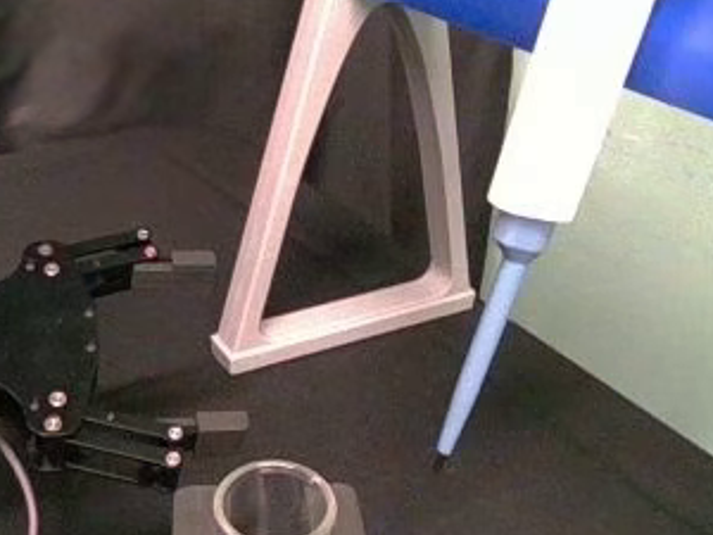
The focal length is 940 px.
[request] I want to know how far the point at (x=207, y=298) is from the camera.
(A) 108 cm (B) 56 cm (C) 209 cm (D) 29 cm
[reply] B
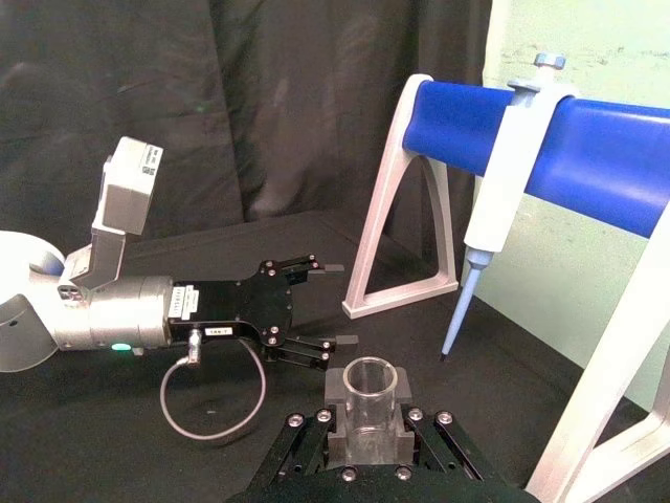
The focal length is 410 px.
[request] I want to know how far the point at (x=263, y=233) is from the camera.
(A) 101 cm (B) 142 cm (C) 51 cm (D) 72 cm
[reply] D
